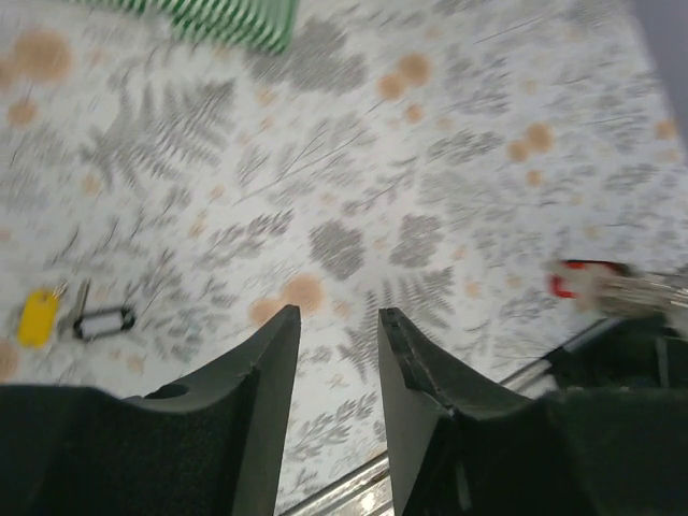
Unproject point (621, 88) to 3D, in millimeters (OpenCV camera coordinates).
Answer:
(386, -245, 578)

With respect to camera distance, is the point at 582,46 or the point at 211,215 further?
the point at 582,46

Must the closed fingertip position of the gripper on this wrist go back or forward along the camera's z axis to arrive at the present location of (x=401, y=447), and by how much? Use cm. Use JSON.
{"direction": "back", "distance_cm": 5.0}

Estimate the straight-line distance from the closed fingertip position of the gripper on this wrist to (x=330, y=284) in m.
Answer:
0.274

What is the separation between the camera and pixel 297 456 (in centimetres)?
39.7

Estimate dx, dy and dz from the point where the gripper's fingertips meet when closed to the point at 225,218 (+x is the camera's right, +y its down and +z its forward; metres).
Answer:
(-0.112, -0.061, 0.248)

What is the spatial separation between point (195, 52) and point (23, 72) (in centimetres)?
14.6

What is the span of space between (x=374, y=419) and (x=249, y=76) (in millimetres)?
369

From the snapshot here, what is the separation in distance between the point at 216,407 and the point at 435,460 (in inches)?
1.33

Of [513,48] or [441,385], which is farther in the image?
[513,48]

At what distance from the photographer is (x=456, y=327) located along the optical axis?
462 mm

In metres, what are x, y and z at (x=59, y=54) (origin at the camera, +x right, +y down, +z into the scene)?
(-0.255, -0.186, 0.367)

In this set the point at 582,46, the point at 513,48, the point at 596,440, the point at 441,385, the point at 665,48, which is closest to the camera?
the point at 596,440

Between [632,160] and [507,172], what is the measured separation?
21.4 cm

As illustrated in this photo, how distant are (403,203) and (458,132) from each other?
0.379ft

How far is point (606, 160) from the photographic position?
1.824 feet

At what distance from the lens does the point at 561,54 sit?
1.804ft

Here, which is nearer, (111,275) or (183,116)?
(111,275)

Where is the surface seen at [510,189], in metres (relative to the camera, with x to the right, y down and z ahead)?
(0.197, -0.089, 0.502)

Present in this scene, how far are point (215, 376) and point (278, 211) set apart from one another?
0.342 meters

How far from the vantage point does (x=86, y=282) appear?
357 mm

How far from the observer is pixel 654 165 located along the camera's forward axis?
1.913 ft

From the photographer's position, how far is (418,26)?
0.485m

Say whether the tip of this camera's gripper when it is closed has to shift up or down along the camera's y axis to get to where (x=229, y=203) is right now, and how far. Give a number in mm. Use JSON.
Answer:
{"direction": "up", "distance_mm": 76}

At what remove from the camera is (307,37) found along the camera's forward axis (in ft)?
1.448

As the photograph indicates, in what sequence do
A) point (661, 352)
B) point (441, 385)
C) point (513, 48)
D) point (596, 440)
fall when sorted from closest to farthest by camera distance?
1. point (596, 440)
2. point (441, 385)
3. point (661, 352)
4. point (513, 48)

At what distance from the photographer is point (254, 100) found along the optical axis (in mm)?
417
